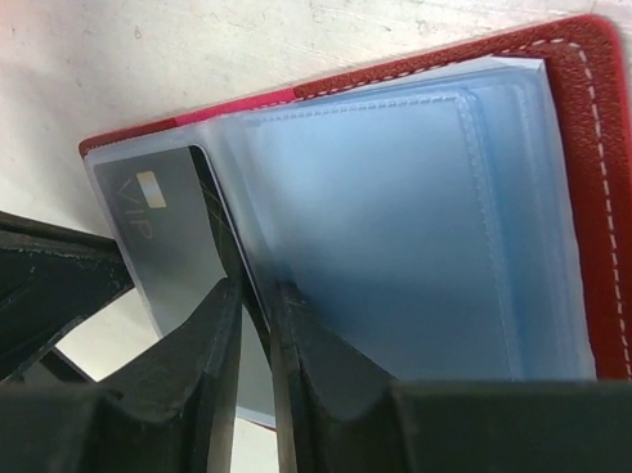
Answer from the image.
Depth reading at the point at (619,237)? Answer in a sentence. It's roughly 9.5 cm from the lens.
Depth estimate for the point at (341,90), please. Tell me briefly. About 11.4 cm.
Is the point at (455,343) less than 10 cm away from where the picture was taken? Return a boolean. False
Who is nearer to the camera, the point at (23,287) or the point at (54,352)? Answer in a sentence. The nearer one is the point at (23,287).
The point at (382,99) is how far from the camera? Answer in a sentence. I'd say 10.7 cm.
Does the gap between the lens and the point at (241,149) exceed 28 cm? Return a boolean. False
